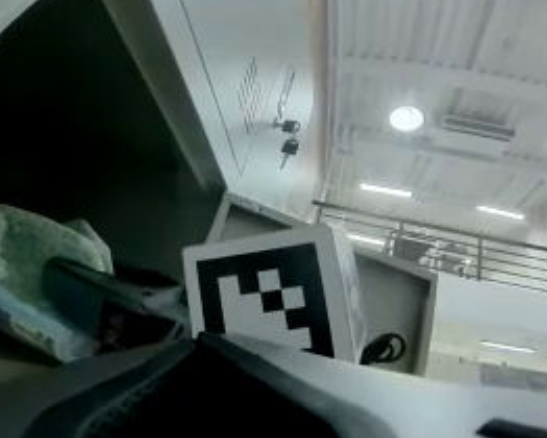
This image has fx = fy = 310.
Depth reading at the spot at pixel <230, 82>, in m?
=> The depth is 0.3 m.
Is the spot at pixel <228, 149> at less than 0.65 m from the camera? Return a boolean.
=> True
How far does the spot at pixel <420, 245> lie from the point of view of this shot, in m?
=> That's 5.2 m.
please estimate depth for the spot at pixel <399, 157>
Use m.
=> 5.4 m or so.
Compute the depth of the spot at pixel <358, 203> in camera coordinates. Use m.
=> Approximately 5.9 m.
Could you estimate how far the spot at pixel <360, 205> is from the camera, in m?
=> 5.8 m from the camera.
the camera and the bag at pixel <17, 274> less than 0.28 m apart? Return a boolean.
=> True
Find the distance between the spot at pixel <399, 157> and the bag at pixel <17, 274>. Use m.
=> 5.8 m or so.
